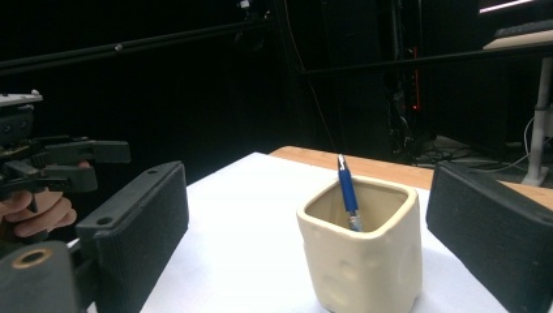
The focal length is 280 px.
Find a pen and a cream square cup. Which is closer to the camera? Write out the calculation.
Pen: pixel (344, 175), depth ≈ 25.3 cm
Cream square cup: pixel (365, 264), depth ≈ 19.8 cm
Depths: 19.8 < 25.3
Closer: cream square cup
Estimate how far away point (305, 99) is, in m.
1.612
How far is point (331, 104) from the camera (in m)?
1.661
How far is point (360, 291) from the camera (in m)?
0.210
